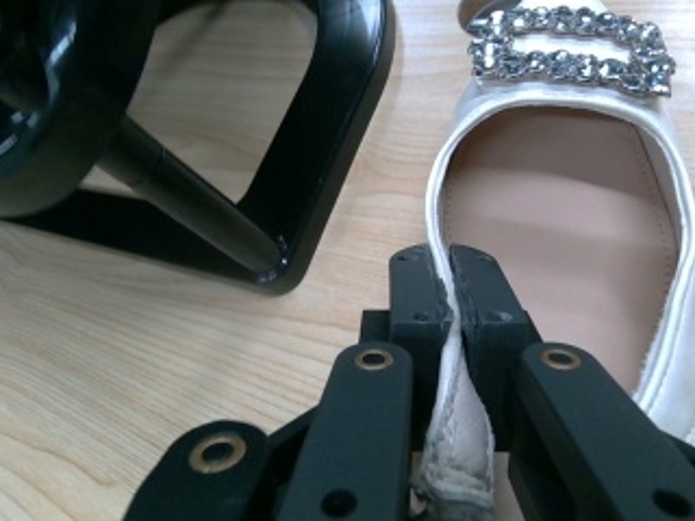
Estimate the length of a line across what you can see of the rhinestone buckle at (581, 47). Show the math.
Actual span ≈ 5.0 cm
Opposite edges: (477, 37), (669, 57)
Apparent span = sqrt((669 - 477)^2 + (57 - 37)^2) = 193 px
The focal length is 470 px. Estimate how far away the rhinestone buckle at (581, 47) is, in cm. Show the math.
Distance from the camera = focal length * actual span / apparent span = 470 * 5.0 / 193 = 12.2 cm
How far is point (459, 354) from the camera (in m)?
0.086
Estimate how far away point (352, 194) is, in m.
0.205
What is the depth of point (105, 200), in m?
0.247
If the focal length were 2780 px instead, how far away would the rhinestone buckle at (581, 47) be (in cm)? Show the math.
Distance from the camera = focal length * actual span / apparent span = 2780 * 5.0 / 193 = 72.0 cm
